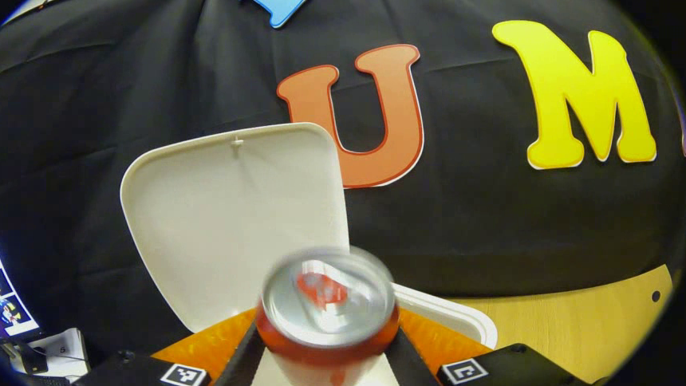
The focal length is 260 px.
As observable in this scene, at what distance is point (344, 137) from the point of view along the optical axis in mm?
477

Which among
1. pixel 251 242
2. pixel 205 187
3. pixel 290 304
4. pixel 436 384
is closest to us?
pixel 436 384

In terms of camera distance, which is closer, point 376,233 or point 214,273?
point 214,273

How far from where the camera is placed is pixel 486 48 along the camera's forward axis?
0.317 m

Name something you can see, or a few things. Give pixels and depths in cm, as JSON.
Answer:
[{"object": "pop can", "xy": [327, 325], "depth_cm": 9.5}, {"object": "open garbage bin", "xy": [455, 313], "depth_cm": 16.6}, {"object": "lid", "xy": [223, 214], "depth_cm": 16.9}]

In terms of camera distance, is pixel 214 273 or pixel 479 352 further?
pixel 214 273

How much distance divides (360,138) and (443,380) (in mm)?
444

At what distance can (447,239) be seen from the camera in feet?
1.407

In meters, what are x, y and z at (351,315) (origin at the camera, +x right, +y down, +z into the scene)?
(0.005, 0.060, 0.099)

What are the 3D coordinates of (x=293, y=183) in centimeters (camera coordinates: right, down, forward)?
(-4.0, -1.0, 20.8)

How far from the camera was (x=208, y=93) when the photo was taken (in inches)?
23.15

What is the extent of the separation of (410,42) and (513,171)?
12.22 inches

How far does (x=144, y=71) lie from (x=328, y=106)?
55.1cm

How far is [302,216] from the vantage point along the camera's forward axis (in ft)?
0.715

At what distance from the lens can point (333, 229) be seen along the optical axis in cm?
24.4

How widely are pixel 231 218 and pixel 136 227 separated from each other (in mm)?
72

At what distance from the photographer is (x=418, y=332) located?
0.104 m

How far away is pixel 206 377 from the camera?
2.25 inches
